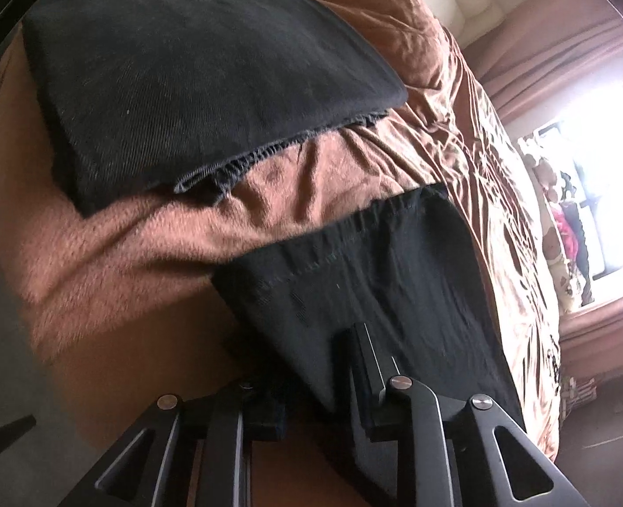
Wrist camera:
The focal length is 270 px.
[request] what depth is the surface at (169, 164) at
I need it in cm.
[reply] It's about 6.9 centimeters away.
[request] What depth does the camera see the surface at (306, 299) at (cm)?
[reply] Depth: 11.1 centimeters.
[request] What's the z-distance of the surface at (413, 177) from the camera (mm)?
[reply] Around 277 millimeters.
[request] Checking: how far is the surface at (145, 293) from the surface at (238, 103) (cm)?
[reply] That's roughly 7.8 centimeters.
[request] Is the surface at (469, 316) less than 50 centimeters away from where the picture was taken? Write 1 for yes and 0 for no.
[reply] 1
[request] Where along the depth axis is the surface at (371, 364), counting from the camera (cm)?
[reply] 8.6 centimeters or so.
